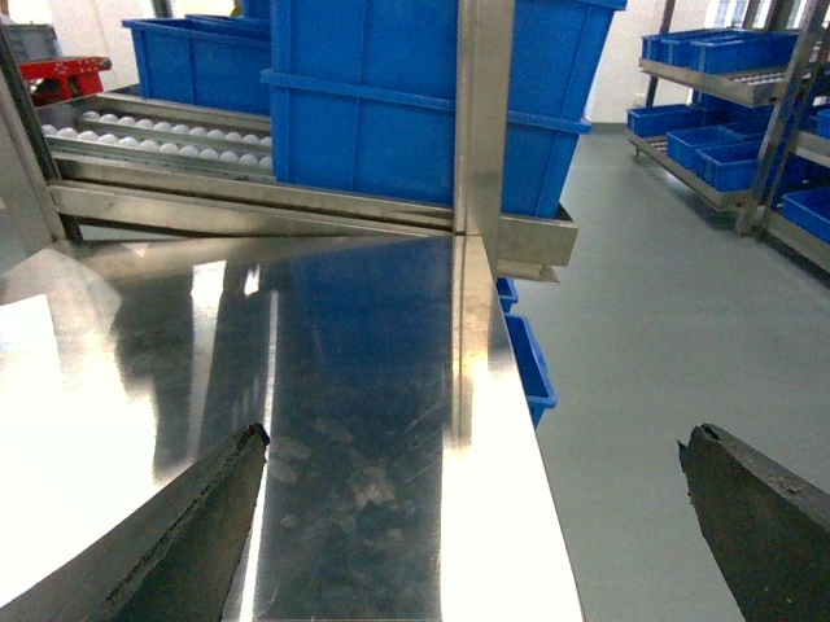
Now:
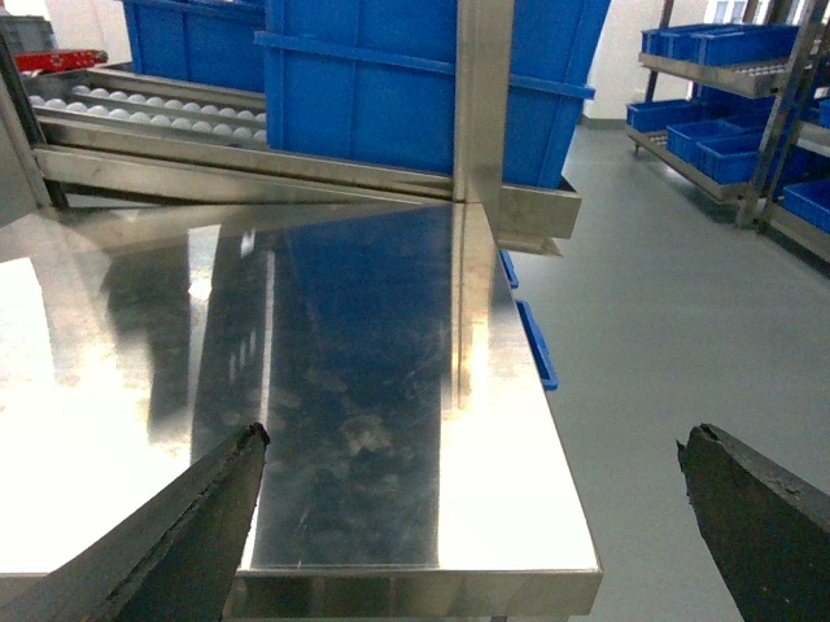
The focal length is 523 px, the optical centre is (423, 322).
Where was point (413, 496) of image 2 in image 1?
[415, 551]
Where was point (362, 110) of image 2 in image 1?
[365, 144]
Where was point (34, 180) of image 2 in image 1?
[49, 214]
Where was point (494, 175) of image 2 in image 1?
[493, 208]
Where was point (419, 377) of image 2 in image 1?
[421, 427]
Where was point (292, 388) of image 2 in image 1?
[301, 438]
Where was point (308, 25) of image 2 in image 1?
[312, 64]
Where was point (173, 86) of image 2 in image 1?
[180, 109]
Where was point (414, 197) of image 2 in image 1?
[415, 229]
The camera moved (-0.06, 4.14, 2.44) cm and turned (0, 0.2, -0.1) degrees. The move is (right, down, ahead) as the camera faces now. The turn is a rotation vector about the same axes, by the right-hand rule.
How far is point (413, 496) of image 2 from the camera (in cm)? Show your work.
Same point in image 1: (415, 551)
Lens distortion: small
Without the rotation = (415, 551) rotated by (0, -0.2, 0.1) degrees = (413, 551)
Disparity in y = 551 - 496 = 55 px
Pixels from centre = 551 - 322 = 229 px
Depth = (focal length * move down - pixels from centre * move ahead) / disparity = (523 * 4.14 - 229 * 2.44) / 55 = (2165.22 - 558.76) / 55 = 1606.46 / 55 = 29.2 cm
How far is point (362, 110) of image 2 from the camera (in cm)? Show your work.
Same point in image 1: (365, 144)
Lens distortion: small
Without the rotation = (365, 144) rotated by (0, -0.2, 0.1) degrees = (363, 144)
Disparity in y = 144 - 110 = 34 px
Pixels from centre = 144 - 322 = -178 px
Depth = (focal length * move down - pixels from centre * move ahead) / disparity = (523 * 4.14 - (-178) * 2.44) / 34 = (2165.22 - (-434.32)) / 34 = 2599.54 / 34 = 76.5 cm
